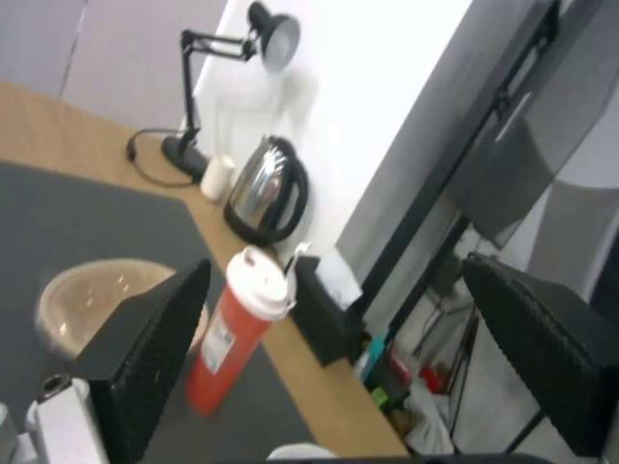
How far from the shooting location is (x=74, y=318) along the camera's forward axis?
39.4cm

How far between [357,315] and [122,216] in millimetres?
552

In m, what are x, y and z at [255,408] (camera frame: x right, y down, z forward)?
(-0.097, 0.223, 0.531)

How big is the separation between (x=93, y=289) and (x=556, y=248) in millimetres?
1770

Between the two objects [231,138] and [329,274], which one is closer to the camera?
[329,274]

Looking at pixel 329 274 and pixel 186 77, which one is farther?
pixel 186 77

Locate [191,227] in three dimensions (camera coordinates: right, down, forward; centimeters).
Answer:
(-29.5, -1.1, 76.5)

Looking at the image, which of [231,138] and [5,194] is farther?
[231,138]

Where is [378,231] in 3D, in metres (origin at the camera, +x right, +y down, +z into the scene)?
(0.200, -0.003, 0.957)

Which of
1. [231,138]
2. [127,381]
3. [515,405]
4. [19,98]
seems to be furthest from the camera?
[515,405]

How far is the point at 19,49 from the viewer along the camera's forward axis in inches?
40.10

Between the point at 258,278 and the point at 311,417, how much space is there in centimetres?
30.8

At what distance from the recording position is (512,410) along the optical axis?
8.648 ft

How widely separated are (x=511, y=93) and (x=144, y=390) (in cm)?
92.4

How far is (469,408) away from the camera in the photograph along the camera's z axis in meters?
2.863

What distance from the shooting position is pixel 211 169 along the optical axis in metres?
0.894

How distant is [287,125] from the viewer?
0.999 metres

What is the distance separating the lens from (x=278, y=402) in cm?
57.6

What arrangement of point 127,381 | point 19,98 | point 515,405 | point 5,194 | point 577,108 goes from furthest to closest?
point 515,405, point 577,108, point 19,98, point 5,194, point 127,381

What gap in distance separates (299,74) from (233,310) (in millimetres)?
737

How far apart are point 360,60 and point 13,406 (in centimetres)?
84.2

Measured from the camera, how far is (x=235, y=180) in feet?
3.686

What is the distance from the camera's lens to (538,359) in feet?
0.279
